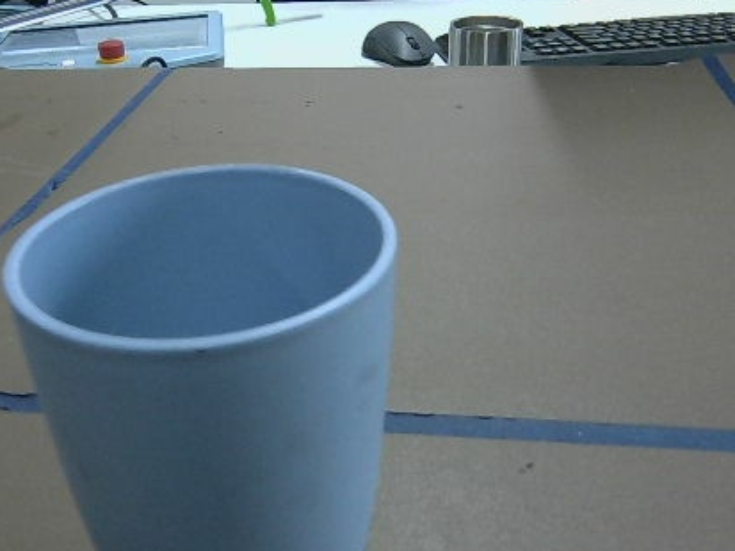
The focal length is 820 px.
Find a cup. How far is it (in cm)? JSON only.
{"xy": [203, 310], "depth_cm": 21.1}
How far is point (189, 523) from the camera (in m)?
0.160
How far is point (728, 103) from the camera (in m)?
0.522
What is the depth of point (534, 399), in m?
0.282
